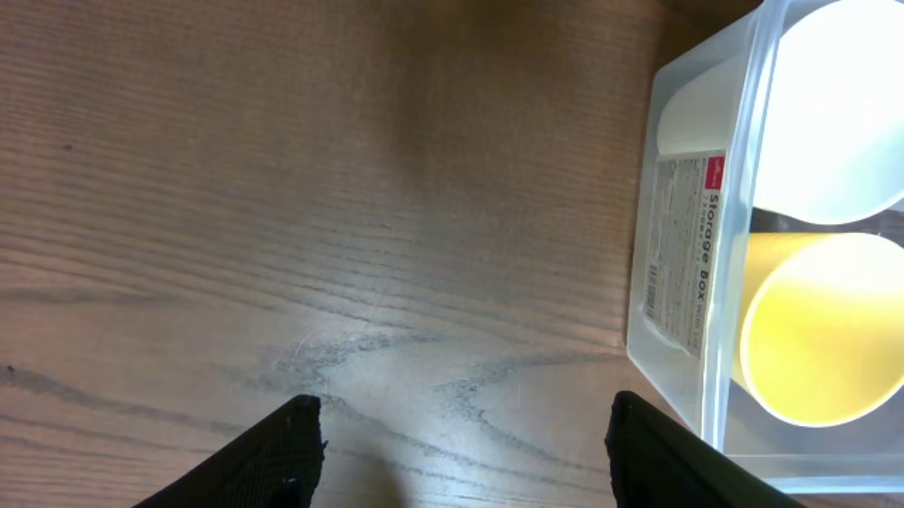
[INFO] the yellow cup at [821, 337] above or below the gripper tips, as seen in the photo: above
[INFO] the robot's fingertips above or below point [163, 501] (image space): above
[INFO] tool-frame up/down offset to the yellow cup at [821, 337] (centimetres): down by 5
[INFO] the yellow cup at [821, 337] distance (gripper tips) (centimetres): 19
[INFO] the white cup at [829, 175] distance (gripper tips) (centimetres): 18
